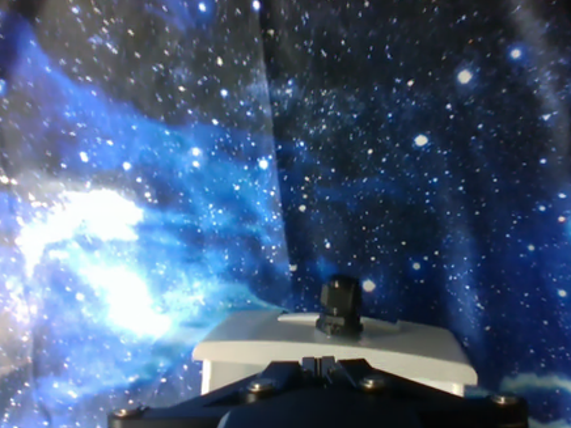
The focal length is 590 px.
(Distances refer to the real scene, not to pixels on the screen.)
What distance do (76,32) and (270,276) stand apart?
226 millimetres

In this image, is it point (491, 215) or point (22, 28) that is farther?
point (22, 28)

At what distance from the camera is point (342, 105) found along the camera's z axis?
0.419 m

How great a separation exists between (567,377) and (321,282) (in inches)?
7.46

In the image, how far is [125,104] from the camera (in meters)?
0.441

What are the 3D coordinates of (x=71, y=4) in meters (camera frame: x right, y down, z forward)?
(-0.154, -0.151, 0.439)

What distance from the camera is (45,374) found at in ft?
1.524

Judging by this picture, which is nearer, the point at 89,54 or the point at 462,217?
the point at 462,217

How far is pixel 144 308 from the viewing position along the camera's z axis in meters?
0.451

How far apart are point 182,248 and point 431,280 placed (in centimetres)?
18.4

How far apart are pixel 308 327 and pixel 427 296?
100 millimetres

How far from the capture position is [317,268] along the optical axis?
0.432 meters

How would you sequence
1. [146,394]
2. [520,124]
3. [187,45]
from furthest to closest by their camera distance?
[146,394], [187,45], [520,124]

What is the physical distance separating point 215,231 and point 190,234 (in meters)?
0.019

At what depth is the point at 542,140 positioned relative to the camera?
40.2 cm

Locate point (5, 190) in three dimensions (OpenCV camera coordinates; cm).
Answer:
(-20.7, -1.8, 45.8)

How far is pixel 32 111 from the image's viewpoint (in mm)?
450

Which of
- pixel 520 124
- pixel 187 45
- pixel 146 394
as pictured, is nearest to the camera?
pixel 520 124

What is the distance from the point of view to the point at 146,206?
0.445m

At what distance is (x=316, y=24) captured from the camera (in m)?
0.417

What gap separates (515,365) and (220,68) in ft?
0.990

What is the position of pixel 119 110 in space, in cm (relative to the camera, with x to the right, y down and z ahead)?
(-12.0, -7.6, 44.1)

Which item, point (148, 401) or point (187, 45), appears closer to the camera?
point (187, 45)
